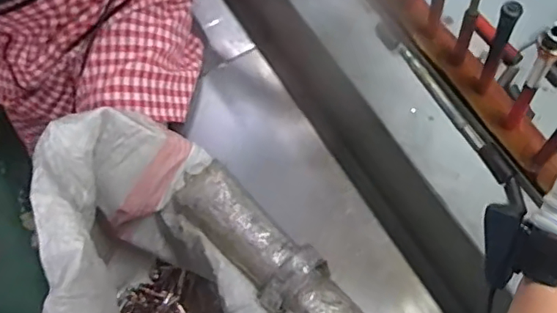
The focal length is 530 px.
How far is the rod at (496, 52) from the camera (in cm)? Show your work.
Opposite edges: (516, 1), (476, 91)
Actual size ≈ 10.9 cm
Apparent size = sqrt((516 - 476)^2 + (91 - 1)^2) = 98 px
Distance from the camera = focal length * actual size / apparent size = 530 * 10.9 / 98 = 58.9 cm
